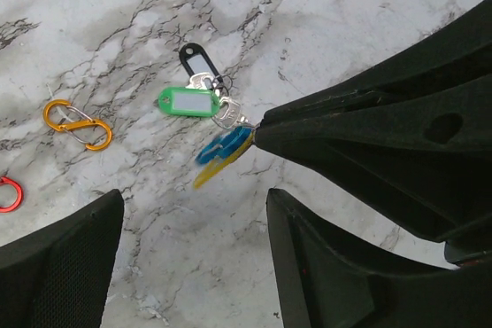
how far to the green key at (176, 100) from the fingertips Distance is 13.7 centimeters.
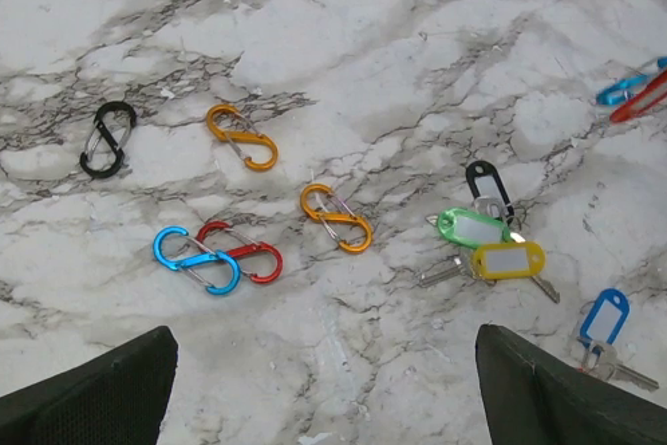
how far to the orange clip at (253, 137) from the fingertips Distance is 20.3 centimeters.
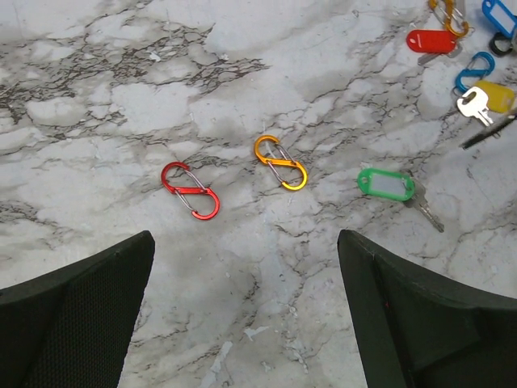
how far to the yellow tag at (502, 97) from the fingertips Distance is 29.3 centimeters.
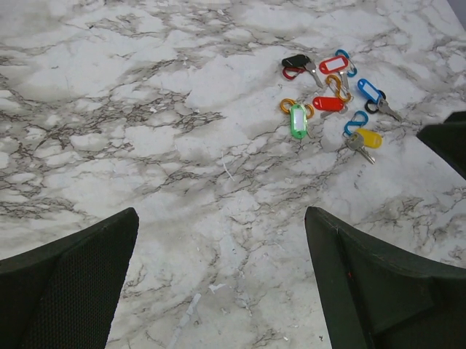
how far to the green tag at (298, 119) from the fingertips Distance is 28.8 centimeters.
